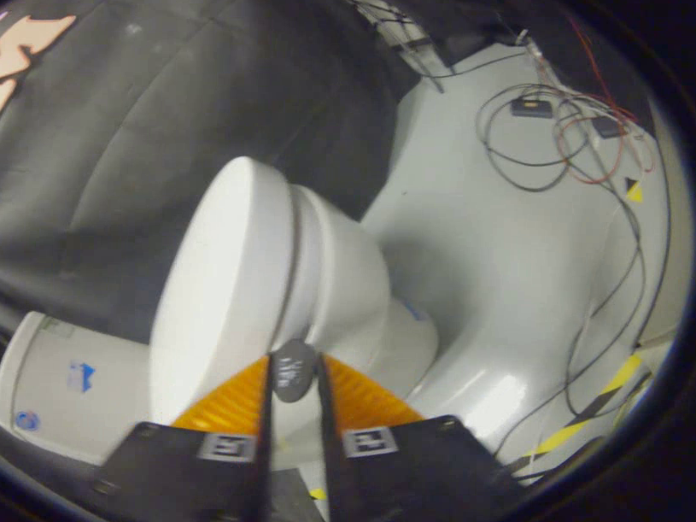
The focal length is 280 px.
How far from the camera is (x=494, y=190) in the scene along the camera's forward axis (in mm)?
526

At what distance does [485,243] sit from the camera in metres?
0.50

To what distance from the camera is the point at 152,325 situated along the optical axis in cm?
69.1

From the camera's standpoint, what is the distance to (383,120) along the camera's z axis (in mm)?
759

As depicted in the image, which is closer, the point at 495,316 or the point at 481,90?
the point at 495,316

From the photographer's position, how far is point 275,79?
503 millimetres

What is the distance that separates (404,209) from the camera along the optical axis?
0.72 m

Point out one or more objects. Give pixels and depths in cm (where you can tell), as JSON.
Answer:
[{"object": "tank", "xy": [67, 379]}, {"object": "pale grey floor", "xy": [508, 259], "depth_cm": 44.8}]

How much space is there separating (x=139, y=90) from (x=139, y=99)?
0.082ft

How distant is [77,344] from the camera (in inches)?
12.34

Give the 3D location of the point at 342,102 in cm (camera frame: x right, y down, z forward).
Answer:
(0.6, -47.8, 63.2)

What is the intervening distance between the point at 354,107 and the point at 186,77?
447mm

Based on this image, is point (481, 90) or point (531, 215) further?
point (481, 90)

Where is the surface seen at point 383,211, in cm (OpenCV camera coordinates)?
(10.3, -15.6, 77.0)

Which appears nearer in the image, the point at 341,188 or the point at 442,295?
the point at 442,295

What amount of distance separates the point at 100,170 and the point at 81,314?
0.52m

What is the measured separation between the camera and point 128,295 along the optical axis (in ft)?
1.98

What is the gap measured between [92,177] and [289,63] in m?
0.56
